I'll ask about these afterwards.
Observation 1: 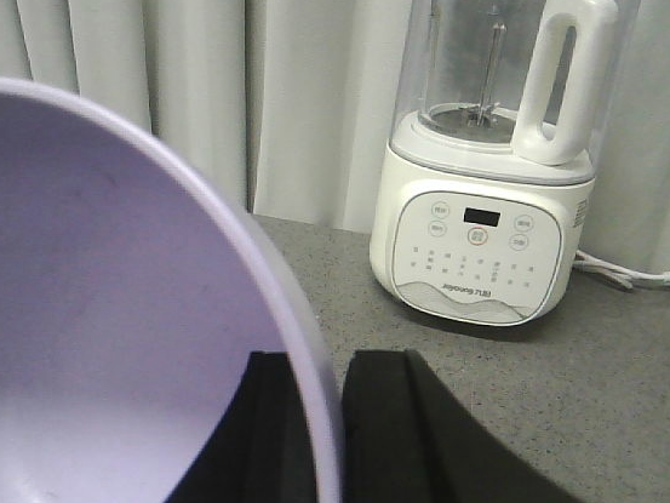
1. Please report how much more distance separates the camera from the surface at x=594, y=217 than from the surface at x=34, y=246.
56.8 cm
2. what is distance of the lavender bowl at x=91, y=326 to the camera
15.4 cm
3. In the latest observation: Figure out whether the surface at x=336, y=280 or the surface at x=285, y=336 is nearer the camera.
the surface at x=285, y=336
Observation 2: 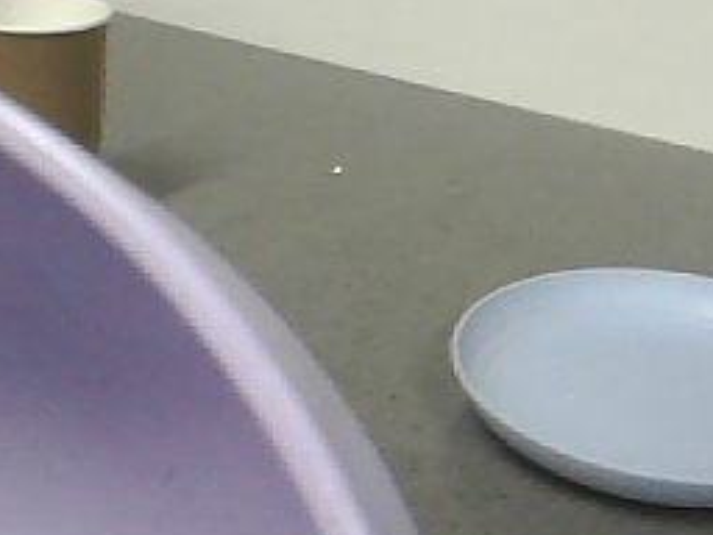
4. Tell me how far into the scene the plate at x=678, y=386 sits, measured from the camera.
71.3 cm
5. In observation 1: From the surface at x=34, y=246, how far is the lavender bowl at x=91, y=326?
2.5 cm
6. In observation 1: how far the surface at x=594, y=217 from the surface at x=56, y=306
67.7 cm
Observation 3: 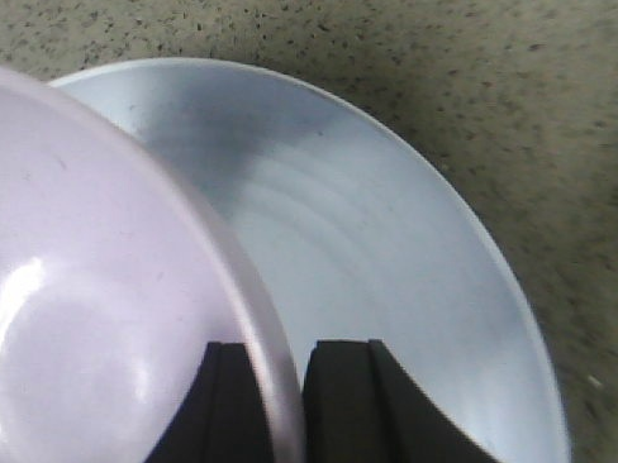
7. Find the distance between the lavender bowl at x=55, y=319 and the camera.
15.3 cm
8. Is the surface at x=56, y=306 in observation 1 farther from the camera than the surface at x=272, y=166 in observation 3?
no
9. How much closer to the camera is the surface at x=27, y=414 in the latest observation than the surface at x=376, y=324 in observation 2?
62.6 cm
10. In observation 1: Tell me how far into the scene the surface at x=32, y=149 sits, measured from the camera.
12.2 cm
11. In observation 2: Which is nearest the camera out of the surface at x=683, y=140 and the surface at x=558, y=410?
the surface at x=558, y=410
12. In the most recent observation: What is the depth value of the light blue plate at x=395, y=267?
19.0 cm
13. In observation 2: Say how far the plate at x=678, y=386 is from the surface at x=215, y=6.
73.8 cm
